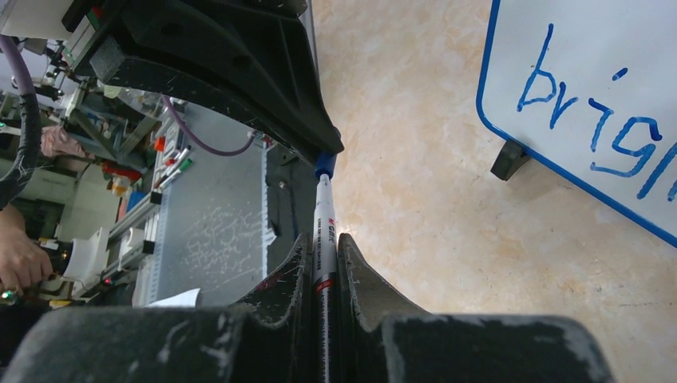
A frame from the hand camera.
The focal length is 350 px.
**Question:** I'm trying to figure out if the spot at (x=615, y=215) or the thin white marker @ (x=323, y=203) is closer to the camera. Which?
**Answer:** The thin white marker @ (x=323, y=203)

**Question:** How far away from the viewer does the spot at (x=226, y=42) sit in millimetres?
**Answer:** 140 millimetres

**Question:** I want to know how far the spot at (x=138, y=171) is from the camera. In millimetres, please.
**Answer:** 3634 millimetres

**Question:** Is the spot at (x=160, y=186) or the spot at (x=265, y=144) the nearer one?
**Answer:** The spot at (x=265, y=144)

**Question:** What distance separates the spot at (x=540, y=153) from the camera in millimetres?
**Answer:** 246 millimetres

